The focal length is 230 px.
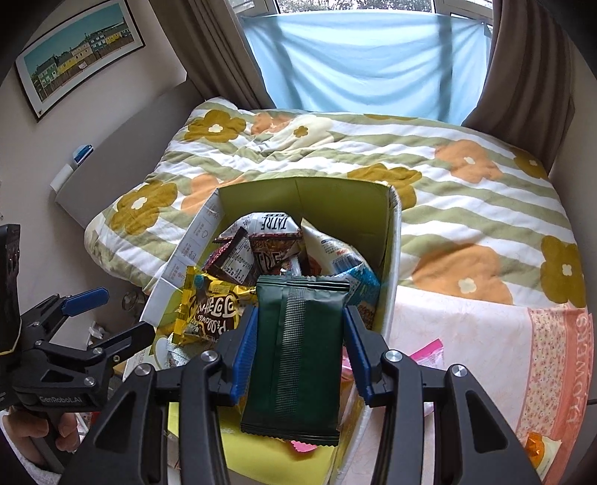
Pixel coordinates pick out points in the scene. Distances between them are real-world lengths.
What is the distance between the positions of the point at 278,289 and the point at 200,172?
84.1cm

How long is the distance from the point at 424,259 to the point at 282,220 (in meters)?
0.384

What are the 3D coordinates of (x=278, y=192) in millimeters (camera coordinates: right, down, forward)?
(-25, -81, 289)

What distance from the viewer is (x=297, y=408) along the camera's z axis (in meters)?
0.096

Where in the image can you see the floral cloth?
(485, 354)

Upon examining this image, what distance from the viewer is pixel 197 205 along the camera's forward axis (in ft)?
2.354

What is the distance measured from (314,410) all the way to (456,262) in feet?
1.694

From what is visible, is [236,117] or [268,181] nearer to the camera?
[268,181]

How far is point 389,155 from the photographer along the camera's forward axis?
0.705m

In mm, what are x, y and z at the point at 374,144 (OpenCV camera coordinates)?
(288, -415, 756)

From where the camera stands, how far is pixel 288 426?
9.2cm

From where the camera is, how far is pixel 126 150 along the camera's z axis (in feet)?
2.618

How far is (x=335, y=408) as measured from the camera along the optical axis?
0.314 feet

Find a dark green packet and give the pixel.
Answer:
(297, 358)

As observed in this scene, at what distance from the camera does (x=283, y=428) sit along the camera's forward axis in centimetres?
9.2

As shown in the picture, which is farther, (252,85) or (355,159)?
(252,85)

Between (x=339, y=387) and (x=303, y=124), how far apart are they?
38.58 inches

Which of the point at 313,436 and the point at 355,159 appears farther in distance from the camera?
the point at 355,159

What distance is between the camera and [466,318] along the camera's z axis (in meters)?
0.241
